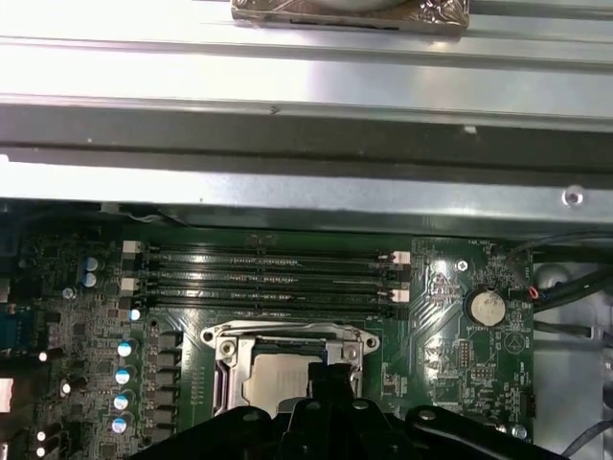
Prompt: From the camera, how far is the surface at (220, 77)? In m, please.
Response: roughly 0.255 m

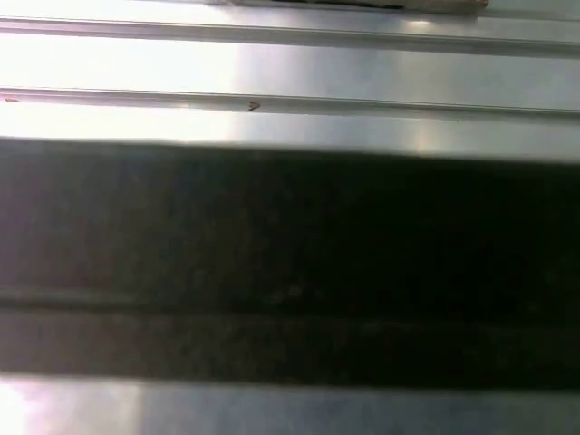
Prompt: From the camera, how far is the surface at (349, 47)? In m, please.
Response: roughly 0.201 m

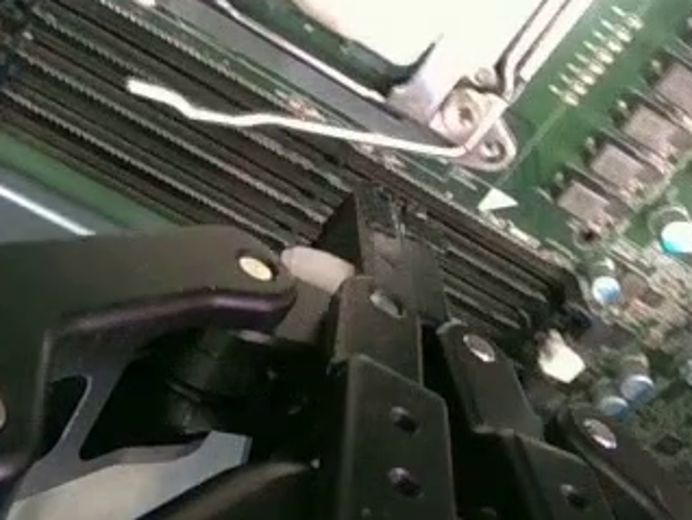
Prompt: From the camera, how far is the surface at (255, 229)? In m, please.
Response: roughly 0.202 m

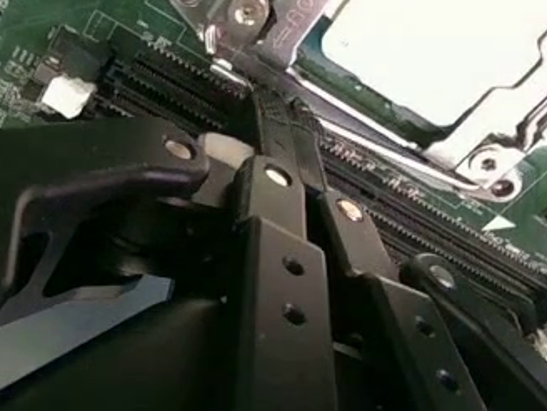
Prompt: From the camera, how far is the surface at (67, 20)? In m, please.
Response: roughly 0.146 m

